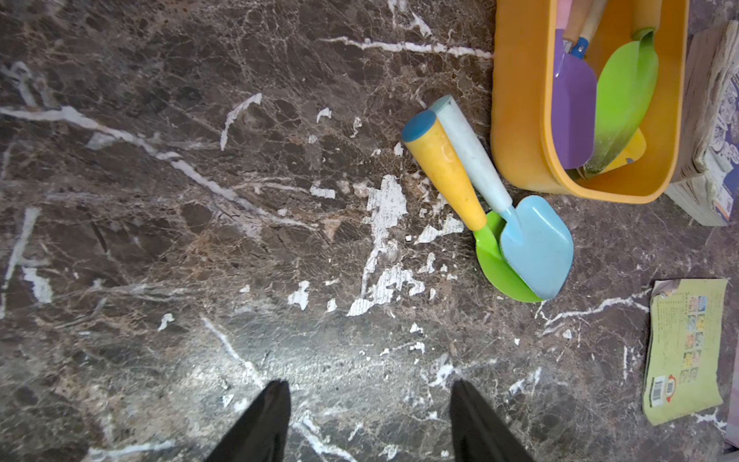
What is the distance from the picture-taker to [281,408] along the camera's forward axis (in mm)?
88

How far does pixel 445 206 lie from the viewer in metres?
0.247

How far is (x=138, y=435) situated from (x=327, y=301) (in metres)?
0.131

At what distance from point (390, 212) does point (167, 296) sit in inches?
6.11

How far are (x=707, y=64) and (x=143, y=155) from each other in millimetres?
589

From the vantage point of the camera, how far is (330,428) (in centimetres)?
21.8

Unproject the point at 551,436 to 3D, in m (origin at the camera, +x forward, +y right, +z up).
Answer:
(0.309, 0.191, -0.202)

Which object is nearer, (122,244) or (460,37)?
(122,244)

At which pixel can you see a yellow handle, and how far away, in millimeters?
[445, 168], 196 millimeters

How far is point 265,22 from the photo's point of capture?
7.45 inches

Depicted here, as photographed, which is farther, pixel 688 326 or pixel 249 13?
pixel 688 326

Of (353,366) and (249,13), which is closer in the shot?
(249,13)

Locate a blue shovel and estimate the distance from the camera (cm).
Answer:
(533, 245), 26.8 cm

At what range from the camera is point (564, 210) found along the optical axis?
30.2 centimetres

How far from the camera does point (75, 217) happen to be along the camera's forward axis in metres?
0.159

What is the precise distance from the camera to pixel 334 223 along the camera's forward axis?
212mm

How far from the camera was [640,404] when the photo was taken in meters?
0.369

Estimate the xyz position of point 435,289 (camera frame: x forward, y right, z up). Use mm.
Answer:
(247, 55, -46)

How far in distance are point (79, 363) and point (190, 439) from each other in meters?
0.076
